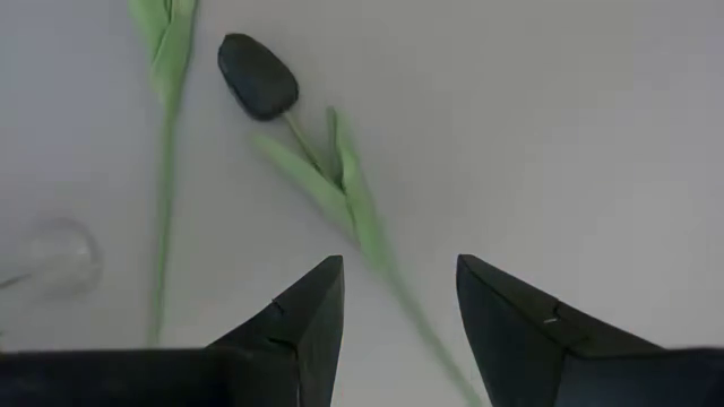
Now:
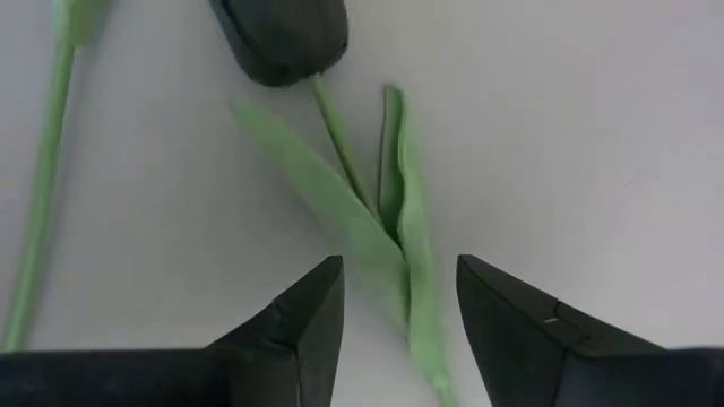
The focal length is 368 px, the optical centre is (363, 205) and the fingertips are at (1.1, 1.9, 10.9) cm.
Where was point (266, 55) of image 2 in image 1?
[255, 109]
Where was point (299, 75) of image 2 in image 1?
[276, 113]
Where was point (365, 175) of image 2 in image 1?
[324, 161]
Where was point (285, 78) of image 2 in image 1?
[268, 117]
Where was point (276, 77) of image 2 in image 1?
[263, 118]
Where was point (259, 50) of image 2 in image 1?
[250, 107]
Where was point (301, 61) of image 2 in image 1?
[274, 108]
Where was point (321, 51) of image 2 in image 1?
[284, 101]
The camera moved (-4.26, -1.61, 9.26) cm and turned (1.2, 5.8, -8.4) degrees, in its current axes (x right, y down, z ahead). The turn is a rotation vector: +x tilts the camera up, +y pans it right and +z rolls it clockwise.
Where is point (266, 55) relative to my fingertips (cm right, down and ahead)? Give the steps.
Match in image 1: (255, 109)
Lens distortion: small
With the camera's turn undone = (255, 109) rotated by (-1.2, -5.8, 8.4) degrees = (229, 96)
Disparity in y = 96 - 55 = 41 px
Pixels from centre = 96 - 205 = -109 px
Depth = (focal length × move down - pixels from centre × move ahead) / disparity = (368 × (-1.61) - (-109) × 9.26) / 41 = (-592.48 - (-1009.34)) / 41 = 416.86 / 41 = 10.2 cm
Right of the camera = (x - centre x) × depth / focal length = (266 - 363) × 10.2 / 368 = -2.7 cm
Down from the camera = (y - centre y) × depth / focal length = (55 - 205) × 10.2 / 368 = -4.2 cm
Offset = (right, down, depth) - fingertips = (-2.7, -4.2, 10.2) - (1.1, 1.9, 10.9) = (-3.8, -6.1, -0.7) cm
If I closed now, would that point be between the fingertips? no
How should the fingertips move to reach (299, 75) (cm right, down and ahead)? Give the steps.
Match in image 1: (276, 113)
Lens distortion: small
With the camera's turn undone = (276, 113) rotated by (-1.2, -5.8, 8.4) degrees = (251, 104)
Disparity in x = 251 - 299 = -48 px
Pixels from centre = 251 - 363 = -112 px
Depth = (focal length × move right - pixels from centre × move ahead) / disparity = (368 × (-4.26) - (-112) × 9.26) / (-48) = (-1567.68 - (-1037.12)) / (-48) = -530.56 / (-48) = 11.1 cm
Right of the camera = (x - centre x) × depth / focal length = (299 - 363) × 11.1 / 368 = -1.9 cm
Down from the camera = (y - centre y) × depth / focal length = (75 - 205) × 11.1 / 368 = -3.9 cm
Offset = (right, down, depth) - fingertips = (-1.9, -3.9, 11.1) - (1.1, 1.9, 10.9) = (-3.0, -5.8, 0.2) cm
If I closed now, would that point be between the fingertips? no
